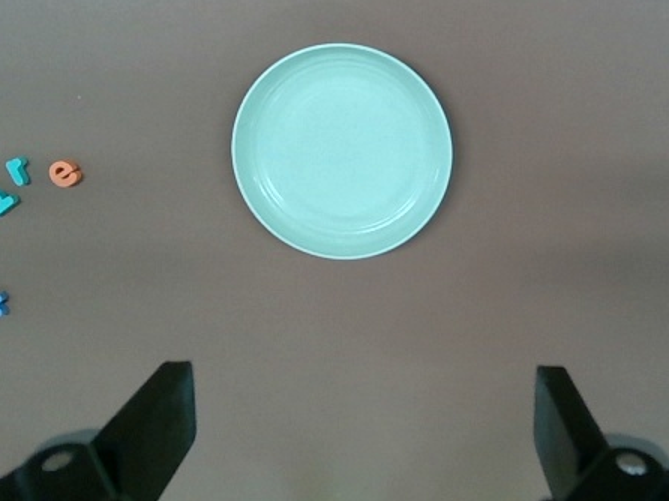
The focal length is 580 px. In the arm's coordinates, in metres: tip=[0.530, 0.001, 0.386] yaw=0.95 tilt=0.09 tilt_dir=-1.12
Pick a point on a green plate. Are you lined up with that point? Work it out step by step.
Green plate: pixel (339, 134)
Going straight down, the gripper lands at: (410, 152)
Gap right in the image ≈ -0.065 m
Gap up in the image ≈ 0.016 m
Image right, in the arm's axes = (cos(yaw), sin(yaw)) = (cos(0.95), sin(0.95)) = (0.582, 0.813)
Image up, in the arm's axes = (-sin(yaw), cos(yaw)) = (-0.813, 0.582)
Move = gap right × image right + gap up × image up = -0.065 × (0.582, 0.813) + 0.016 × (-0.813, 0.582) = (-0.051, -0.044) m
Target = tip + move = (0.530, 0.001) + (-0.051, -0.044) = (0.479, -0.043) m
Length of the move = √((-0.051)² + (-0.044)²) = 0.067 m
Lined up (within 0.02 m)? 0.067 ≥ 0.02, so no
